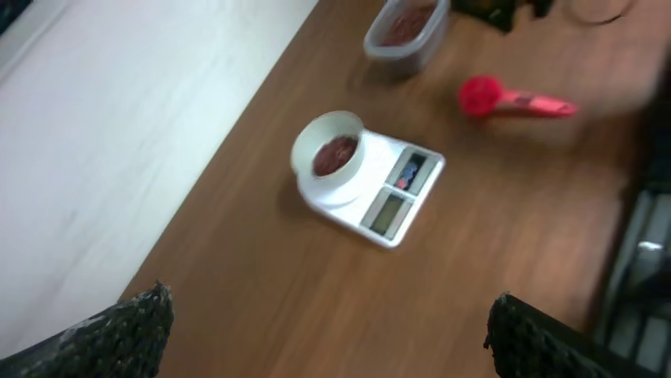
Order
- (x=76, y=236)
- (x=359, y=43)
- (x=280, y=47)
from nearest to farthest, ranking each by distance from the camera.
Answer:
(x=76, y=236), (x=359, y=43), (x=280, y=47)

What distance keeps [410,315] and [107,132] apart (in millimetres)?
611

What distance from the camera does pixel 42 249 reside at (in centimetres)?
59.5

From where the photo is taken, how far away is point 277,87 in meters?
0.805

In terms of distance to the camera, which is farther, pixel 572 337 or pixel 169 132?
pixel 169 132

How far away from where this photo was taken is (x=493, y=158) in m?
0.478

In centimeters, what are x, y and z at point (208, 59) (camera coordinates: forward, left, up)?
(72.8, 27.5, 28.0)

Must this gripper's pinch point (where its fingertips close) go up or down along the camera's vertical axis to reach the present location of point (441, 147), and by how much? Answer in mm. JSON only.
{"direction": "up", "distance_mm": 99}

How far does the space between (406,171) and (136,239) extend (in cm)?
57.8

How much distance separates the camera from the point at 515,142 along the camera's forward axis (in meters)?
0.473

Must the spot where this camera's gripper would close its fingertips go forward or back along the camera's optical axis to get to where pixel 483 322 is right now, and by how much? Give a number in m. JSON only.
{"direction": "forward", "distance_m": 0.295}

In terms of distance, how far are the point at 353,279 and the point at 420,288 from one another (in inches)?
3.84

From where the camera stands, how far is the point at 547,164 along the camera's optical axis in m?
0.440

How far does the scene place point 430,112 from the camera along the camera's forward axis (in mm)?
565

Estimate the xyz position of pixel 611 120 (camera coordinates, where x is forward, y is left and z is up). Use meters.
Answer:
(0.428, -0.351, 0.088)

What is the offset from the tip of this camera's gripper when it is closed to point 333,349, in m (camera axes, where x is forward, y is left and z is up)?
(0.360, 0.002, -0.180)

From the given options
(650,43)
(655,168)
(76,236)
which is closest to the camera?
(655,168)

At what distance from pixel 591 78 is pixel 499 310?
1.694ft

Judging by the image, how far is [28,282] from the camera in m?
0.593

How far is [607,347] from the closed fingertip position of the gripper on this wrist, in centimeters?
36.2

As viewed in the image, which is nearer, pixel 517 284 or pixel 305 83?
pixel 517 284

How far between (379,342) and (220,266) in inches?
13.05

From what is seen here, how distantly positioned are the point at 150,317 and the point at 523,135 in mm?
506

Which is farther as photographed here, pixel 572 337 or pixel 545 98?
pixel 545 98

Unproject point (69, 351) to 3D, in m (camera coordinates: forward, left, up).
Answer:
(0.060, 0.048, -0.029)

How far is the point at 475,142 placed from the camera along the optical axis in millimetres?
501

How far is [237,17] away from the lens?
751mm
